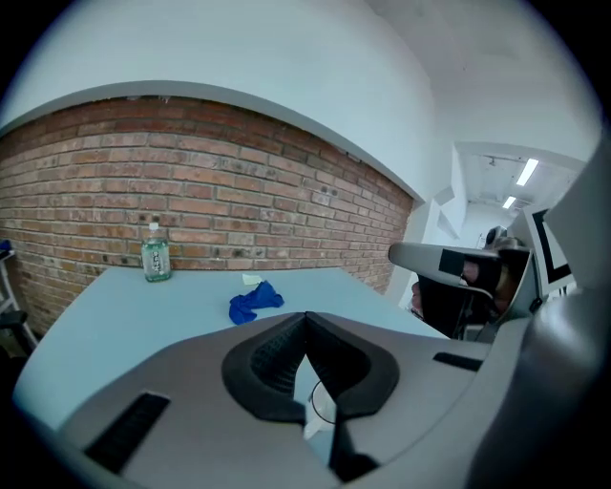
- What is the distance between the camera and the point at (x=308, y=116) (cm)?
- 44.6 cm.
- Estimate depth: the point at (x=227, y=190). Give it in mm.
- 520 mm.
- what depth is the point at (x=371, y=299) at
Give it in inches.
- 24.1 in.
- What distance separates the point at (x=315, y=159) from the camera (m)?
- 0.661 m.
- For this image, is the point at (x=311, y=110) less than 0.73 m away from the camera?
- Yes.
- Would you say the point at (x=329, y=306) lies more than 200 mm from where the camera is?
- Yes.
